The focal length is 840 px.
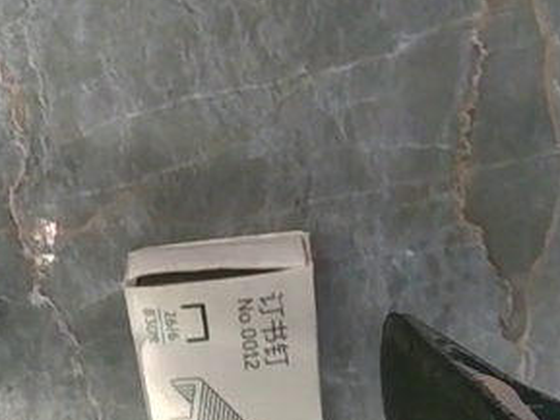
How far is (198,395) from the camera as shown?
0.137m

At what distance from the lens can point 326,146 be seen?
0.468ft

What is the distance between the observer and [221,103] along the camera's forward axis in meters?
0.138

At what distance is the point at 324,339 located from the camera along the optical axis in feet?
0.510

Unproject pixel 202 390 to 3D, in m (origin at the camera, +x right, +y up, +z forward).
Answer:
(-0.013, -0.030, 0.137)

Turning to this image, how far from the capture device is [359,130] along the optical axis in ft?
0.467

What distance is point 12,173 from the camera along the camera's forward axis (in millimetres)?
138

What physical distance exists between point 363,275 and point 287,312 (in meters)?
0.022

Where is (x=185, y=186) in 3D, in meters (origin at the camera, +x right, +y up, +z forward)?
(-0.016, 0.004, 0.142)

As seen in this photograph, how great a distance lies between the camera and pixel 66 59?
0.132m

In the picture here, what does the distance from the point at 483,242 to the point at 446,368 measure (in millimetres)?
40

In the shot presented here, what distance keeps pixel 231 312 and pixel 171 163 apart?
1.08 inches

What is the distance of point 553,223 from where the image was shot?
0.152 m

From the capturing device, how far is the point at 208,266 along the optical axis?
0.437ft

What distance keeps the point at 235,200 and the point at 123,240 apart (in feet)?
0.068

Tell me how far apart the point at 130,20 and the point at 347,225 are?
5.1 cm

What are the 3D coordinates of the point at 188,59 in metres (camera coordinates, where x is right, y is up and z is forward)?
(-0.015, 0.024, 0.135)

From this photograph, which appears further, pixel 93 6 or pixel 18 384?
pixel 18 384

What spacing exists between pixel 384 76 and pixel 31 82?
5.7 cm
